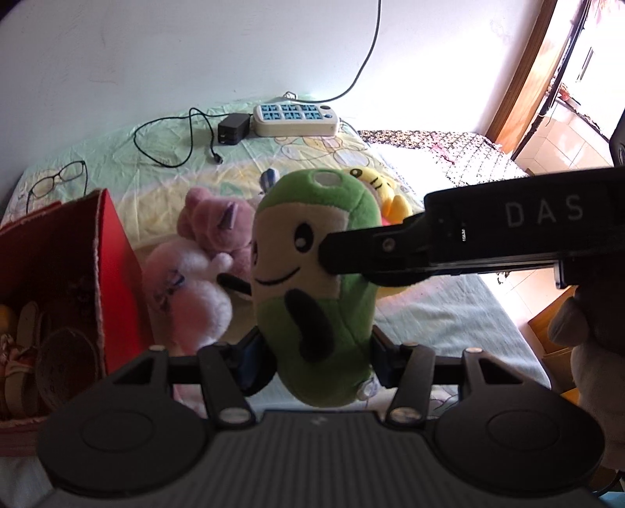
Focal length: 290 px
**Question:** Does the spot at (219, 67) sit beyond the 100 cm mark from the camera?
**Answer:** no

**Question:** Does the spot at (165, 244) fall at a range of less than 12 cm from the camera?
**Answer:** no

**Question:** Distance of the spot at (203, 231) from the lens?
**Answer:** The camera is 23.4 cm from the spot at (203, 231).

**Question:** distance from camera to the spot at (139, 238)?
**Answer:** The depth is 32.5 cm.

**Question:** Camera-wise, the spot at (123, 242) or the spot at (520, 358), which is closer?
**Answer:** The spot at (123, 242), I think.

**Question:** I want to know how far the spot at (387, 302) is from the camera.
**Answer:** Somewhere near 32.9 cm.

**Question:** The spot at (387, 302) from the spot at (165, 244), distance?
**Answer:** I'd say 24.6 cm.

